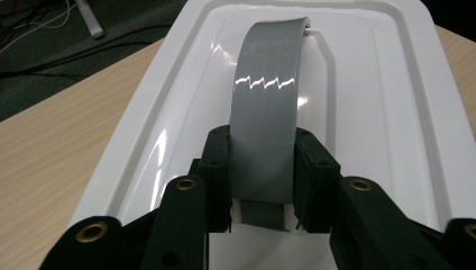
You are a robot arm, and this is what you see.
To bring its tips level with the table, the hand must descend 136 millimeters.
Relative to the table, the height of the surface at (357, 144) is 58 millimeters.
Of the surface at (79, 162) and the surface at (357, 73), the surface at (357, 73) is higher.
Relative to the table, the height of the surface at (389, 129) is 58 millimeters.
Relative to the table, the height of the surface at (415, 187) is 60 millimeters.
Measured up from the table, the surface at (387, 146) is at 57 millimeters.
